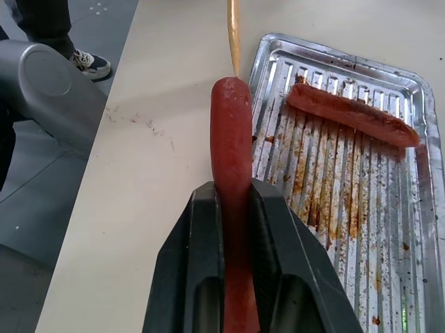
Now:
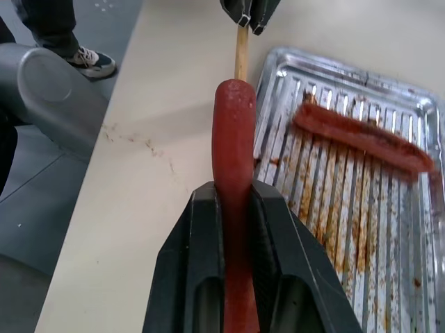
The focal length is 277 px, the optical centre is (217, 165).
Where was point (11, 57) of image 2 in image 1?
[12, 52]
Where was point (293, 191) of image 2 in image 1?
[288, 165]
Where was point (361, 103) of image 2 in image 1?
[351, 85]
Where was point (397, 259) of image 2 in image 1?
[387, 226]
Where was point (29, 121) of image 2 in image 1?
[29, 116]
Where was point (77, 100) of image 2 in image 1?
[77, 95]
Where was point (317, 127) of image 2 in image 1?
[309, 108]
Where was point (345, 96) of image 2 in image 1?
[336, 79]
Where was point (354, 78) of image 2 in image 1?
[343, 61]
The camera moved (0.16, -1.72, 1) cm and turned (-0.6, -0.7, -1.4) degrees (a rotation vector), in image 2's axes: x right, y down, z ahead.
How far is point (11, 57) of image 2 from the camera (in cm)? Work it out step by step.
Same point in image 1: (12, 52)
Lens distortion: small
Corrected for the turn = (12, 52) rotated by (0.6, 0.7, 1.4) degrees = (19, 45)
Disparity in y = 45 − 57 = -12 px
Pixels from centre = 45 − 165 = -120 px
Depth = (focal length × move down − pixels from centre × move ahead) / disparity = (277 × (-1.72) − (-120) × 1) / (-12) = (-476.44 − (-120)) / (-12) = -356.44 / (-12) = 29.7 cm
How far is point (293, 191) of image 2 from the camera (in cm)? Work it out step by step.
Same point in image 1: (288, 165)
Lens distortion: small
Corrected for the turn = (288, 165) rotated by (0.6, 0.7, 1.4) degrees = (292, 164)
Disparity in y = 164 − 191 = -27 px
Pixels from centre = 164 − 165 = -1 px
Depth = (focal length × move down − pixels from centre × move ahead) / disparity = (277 × (-1.72) − (-1) × 1) / (-27) = (-476.44 − (-1)) / (-27) = -475.44 / (-27) = 17.6 cm
